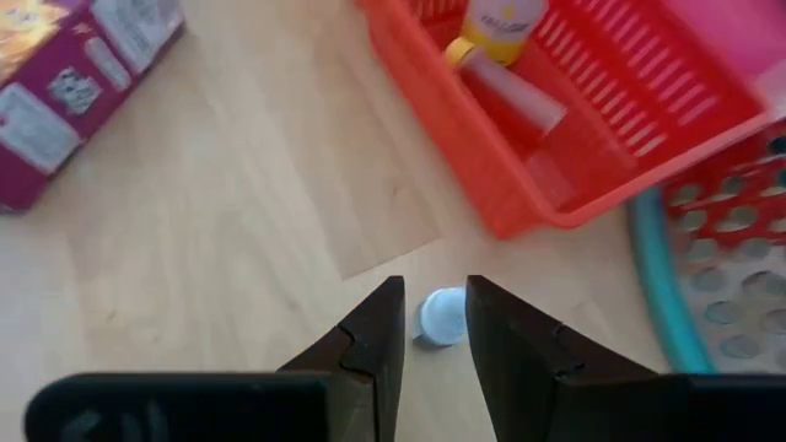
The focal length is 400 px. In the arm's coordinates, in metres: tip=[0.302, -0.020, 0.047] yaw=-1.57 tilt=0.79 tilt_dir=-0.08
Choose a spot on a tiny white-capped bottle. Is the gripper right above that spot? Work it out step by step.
Tiny white-capped bottle: pixel (441, 318)
Spot straight below the gripper: (417, 315)
Offset right in the picture: about 0.009 m
Offset up in the picture: about -0.001 m
Picture right, in the arm's axes = (cos(yaw), sin(yaw)) = (cos(-1.57), sin(-1.57)) = (0.001, -1.000)
Picture up, in the arm's axes = (-sin(yaw), cos(yaw)) = (1.000, 0.001)
Move = offset right * picture right + offset up * picture up = 0.009 * (0.001, -1.000) + (-0.001) * (1.000, 0.001) = (-0.001, -0.009) m
Goal = tip + move = (0.302, -0.020) + (-0.001, -0.009) = (0.301, -0.029) m
Length of the move = sqrt((-0.001)^2 + (-0.009)^2) = 0.009 m
Lined up (within 0.02 m)? 0.009 < 0.02, so yes
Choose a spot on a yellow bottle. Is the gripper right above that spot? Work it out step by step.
Yellow bottle: pixel (498, 26)
Spot straight below the gripper: (417, 315)
Offset right in the picture: about 0.039 m
Offset up in the picture: about 0.130 m
Picture right, in the arm's axes = (cos(yaw), sin(yaw)) = (cos(-1.57), sin(-1.57)) = (0.001, -1.000)
Picture up, in the arm's axes = (-sin(yaw), cos(yaw)) = (1.000, 0.001)
Move = offset right * picture right + offset up * picture up = 0.039 * (0.001, -1.000) + 0.130 * (1.000, 0.001) = (0.130, -0.039) m
Goal = tip + move = (0.302, -0.020) + (0.130, -0.039) = (0.432, -0.059) m
Length of the move = sqrt(0.130^2 + (-0.039)^2) = 0.136 m
Lined up (within 0.02 m)? 0.136 >= 0.02, so no
